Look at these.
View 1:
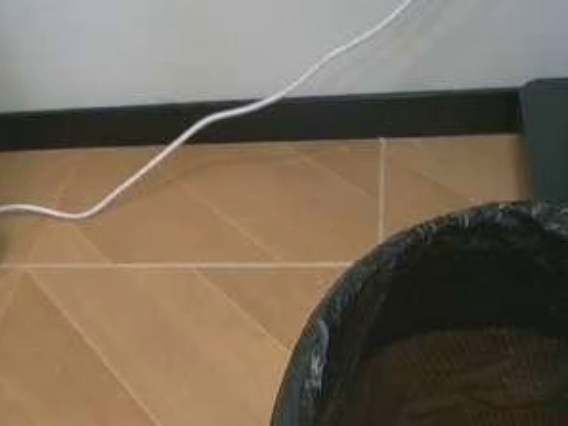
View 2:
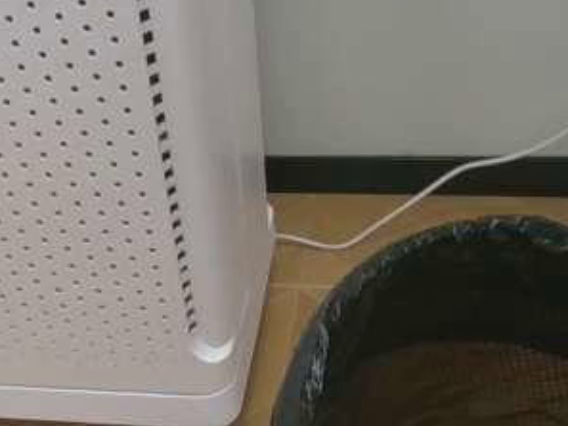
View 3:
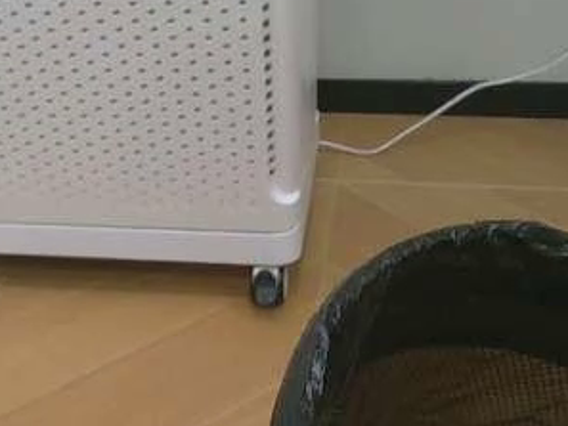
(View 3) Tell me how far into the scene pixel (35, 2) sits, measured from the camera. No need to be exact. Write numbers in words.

Seventy-one centimetres

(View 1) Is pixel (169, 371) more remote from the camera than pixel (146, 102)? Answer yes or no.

No

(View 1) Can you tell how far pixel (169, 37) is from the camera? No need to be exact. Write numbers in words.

Ninety-three centimetres

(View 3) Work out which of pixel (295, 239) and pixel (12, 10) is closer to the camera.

Pixel (12, 10)

